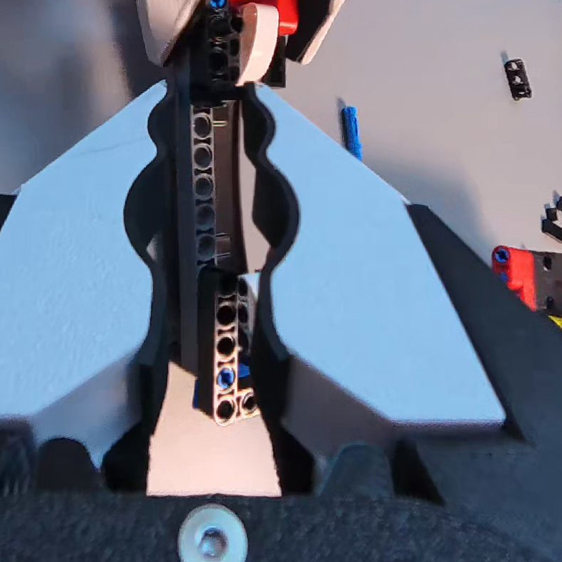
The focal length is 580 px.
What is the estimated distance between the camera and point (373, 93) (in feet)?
0.799

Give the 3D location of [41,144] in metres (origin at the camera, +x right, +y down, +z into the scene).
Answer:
(-0.065, -0.037, 0.145)

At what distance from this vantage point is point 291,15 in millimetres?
157

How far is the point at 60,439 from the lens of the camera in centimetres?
6.4

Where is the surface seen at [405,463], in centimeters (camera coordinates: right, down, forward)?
(1.3, 1.8, 7.0)

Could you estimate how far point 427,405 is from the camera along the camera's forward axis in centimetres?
7.2

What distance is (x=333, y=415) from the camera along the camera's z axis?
0.075m

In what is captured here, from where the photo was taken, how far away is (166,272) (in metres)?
0.167

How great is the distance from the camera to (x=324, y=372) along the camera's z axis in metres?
0.073

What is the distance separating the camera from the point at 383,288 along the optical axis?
8.3cm

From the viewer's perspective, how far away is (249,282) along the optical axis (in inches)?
6.20
